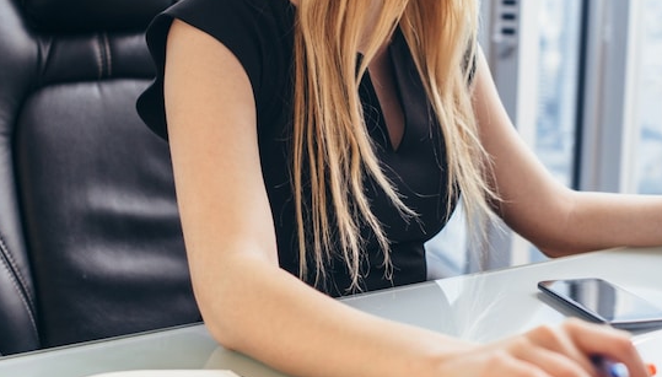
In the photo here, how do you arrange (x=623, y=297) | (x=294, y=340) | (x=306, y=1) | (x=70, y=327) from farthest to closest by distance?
(x=70, y=327), (x=306, y=1), (x=623, y=297), (x=294, y=340)

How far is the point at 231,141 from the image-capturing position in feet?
3.01

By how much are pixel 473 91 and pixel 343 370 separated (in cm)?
65

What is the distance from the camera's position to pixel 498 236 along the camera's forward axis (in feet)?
7.13

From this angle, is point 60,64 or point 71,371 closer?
point 71,371

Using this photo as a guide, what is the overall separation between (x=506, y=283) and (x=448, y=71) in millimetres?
345

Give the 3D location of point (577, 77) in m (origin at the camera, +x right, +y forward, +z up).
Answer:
(0.60, 2.29, 0.27)

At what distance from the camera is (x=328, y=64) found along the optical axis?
1.05 meters

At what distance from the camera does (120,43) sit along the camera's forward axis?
4.47 ft

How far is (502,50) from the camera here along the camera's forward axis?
2129 mm

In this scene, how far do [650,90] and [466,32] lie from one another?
1.18 meters

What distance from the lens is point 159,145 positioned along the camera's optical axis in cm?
135

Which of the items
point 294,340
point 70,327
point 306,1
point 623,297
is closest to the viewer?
point 294,340

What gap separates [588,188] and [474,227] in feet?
3.48

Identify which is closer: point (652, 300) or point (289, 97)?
point (652, 300)

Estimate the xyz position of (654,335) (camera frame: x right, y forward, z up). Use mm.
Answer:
(254, 749, -116)

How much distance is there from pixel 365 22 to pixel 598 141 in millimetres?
1279

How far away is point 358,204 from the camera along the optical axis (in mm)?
1089

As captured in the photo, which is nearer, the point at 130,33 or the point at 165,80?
the point at 165,80

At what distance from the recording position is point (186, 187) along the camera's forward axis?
900mm

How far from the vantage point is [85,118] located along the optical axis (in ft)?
4.30

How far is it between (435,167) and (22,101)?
0.53 m

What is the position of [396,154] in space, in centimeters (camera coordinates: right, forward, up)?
(8, 114, 4)
